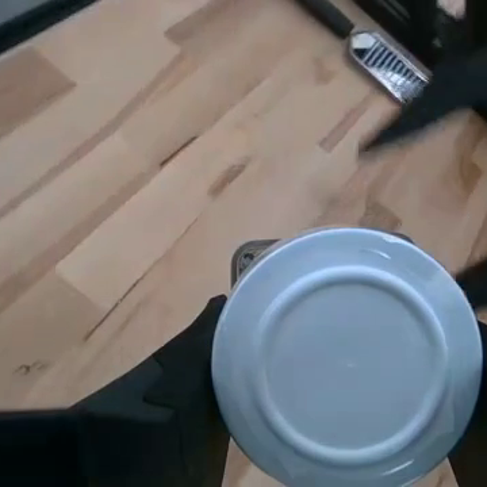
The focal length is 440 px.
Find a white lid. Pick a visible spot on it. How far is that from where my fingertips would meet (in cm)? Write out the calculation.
Where the fingertips would meet: at (333, 319), depth ~ 10.9 cm
White lid: at (349, 352), depth ~ 7.1 cm
Forward = object depth - fingertip depth = 7.1 - 10.9 = -3.8 cm
Right of the fingertips ~ -0.1 cm
Down from the fingertips ~ -0.1 cm
Total distance = sqrt(forward**2 + right**2 + down**2) = sqrt((-3.8)**2 + (-0.1)**2 + (-0.1)**2) = 3.8 cm
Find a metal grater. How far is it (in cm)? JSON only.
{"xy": [379, 58], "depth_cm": 45.6}
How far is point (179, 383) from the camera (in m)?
0.065
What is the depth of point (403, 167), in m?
0.421
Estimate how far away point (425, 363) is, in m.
0.071
